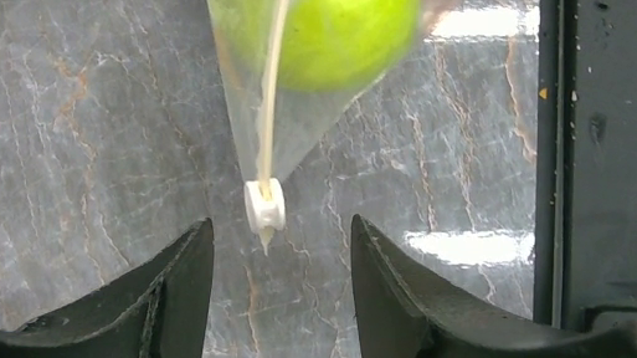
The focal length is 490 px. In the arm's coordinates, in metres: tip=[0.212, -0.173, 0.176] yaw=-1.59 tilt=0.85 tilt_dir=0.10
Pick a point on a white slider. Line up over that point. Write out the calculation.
White slider: at (265, 206)
Going straight down, the gripper lands at: (321, 190)
Error right in the image ≈ -0.003 m
Error up in the image ≈ 0.008 m, ignoring height (the point only appears below the landing spot because of the viewpoint)
Image right, in the arm's axes = (cos(yaw), sin(yaw)) = (cos(-1.59), sin(-1.59)) = (-0.019, -1.000)
Image up, in the arm's axes = (-sin(yaw), cos(yaw)) = (1.000, -0.019)
Move = error right × image right + error up × image up = -0.003 × (-0.019, -1.000) + 0.008 × (1.000, -0.019) = (0.008, 0.003) m
Target = tip + move = (0.212, -0.173) + (0.008, 0.003) = (0.220, -0.170) m
Distance to move = √(0.008² + 0.003²) = 0.009 m
Lined up before the move (within 0.02 m)? 0.009 < 0.02, so yes
